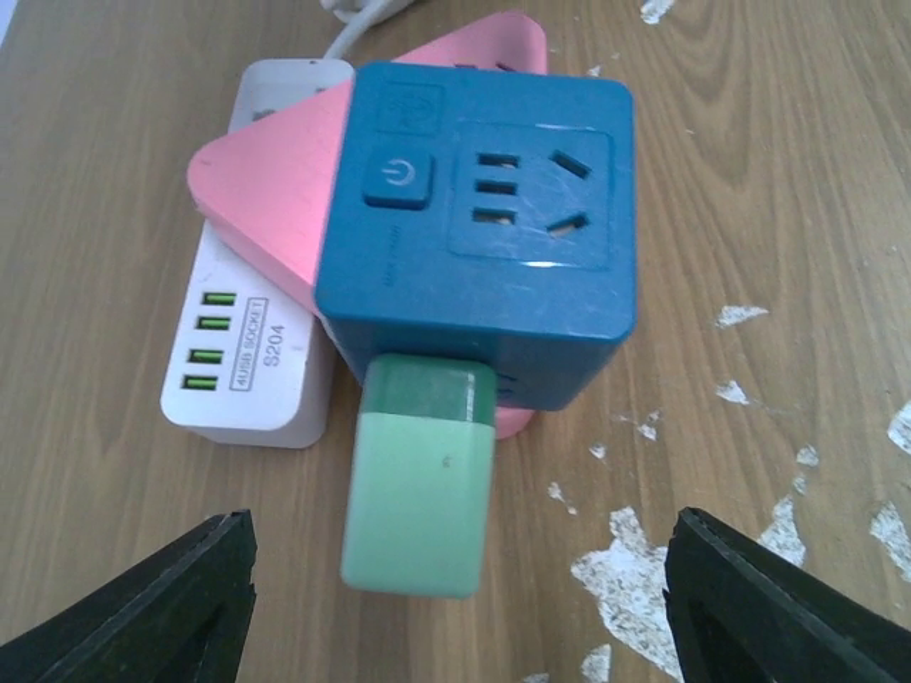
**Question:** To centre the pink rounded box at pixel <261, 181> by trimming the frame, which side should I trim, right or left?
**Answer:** right

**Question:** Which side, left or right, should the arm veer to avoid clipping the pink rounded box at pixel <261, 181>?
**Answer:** right

